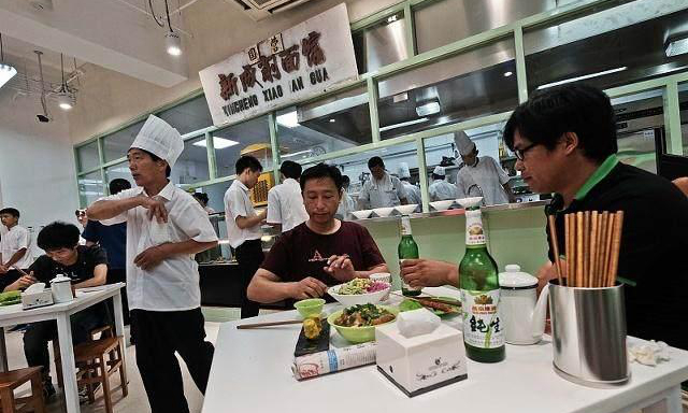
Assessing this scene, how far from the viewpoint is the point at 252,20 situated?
4098 millimetres

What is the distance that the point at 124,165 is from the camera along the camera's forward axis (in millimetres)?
6117

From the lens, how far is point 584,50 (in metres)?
2.65

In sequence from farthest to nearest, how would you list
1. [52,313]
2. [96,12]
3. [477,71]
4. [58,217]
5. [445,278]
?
1. [58,217]
2. [96,12]
3. [477,71]
4. [52,313]
5. [445,278]

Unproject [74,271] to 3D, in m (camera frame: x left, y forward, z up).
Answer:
(2.09, 2.73, -0.51)

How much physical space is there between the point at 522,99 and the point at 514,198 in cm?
81

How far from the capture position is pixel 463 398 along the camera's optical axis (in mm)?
640

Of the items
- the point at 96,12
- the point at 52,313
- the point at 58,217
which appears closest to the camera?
the point at 52,313

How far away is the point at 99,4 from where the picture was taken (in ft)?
12.4

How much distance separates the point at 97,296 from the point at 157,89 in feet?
12.7

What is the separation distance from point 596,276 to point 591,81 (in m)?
2.62

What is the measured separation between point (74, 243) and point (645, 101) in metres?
4.16

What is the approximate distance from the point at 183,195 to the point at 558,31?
2.88m

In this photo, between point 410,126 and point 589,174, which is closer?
point 589,174

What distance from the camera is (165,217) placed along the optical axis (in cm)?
177

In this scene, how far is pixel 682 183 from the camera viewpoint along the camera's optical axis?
1.42m

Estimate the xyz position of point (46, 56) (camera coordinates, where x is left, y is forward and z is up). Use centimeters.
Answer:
(458, 542, 231)

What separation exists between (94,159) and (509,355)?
25.6 ft

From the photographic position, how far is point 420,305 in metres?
0.99

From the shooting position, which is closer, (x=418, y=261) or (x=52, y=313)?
(x=418, y=261)

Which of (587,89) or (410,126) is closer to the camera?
(587,89)

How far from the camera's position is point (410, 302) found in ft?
3.32

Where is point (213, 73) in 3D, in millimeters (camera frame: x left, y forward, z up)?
(1597, 4301, 1623)
